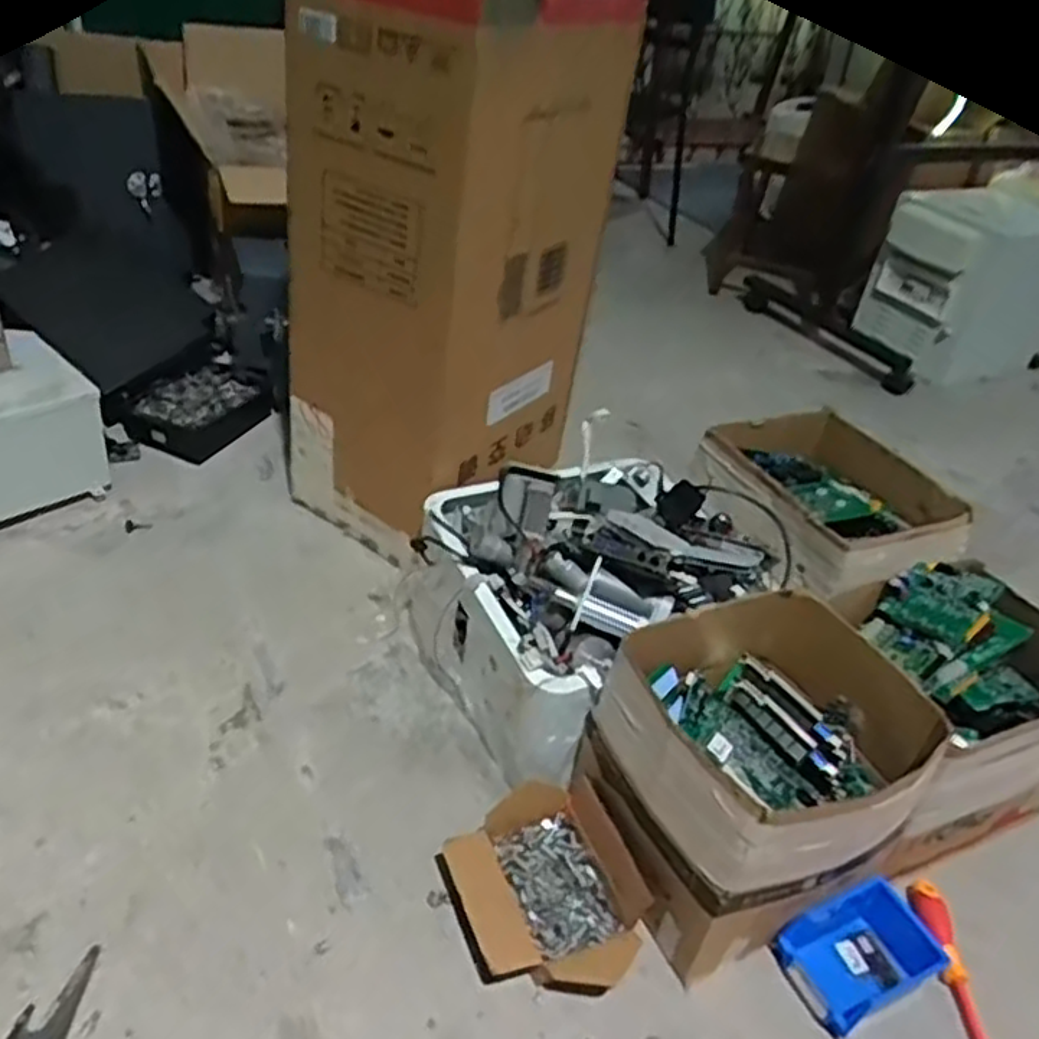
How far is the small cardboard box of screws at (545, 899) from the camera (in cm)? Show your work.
Edge pixels: (504, 796), (603, 993)
Actual size ≈ 23.3 cm
Apparent size = √((603 − 504)² + (993 − 796)²) = 220 px
Focal length ≈ 870 px
Depth = focal length × actual size ÷ apparent size = 870 × 23.3 ÷ 220 = 92.1 cm
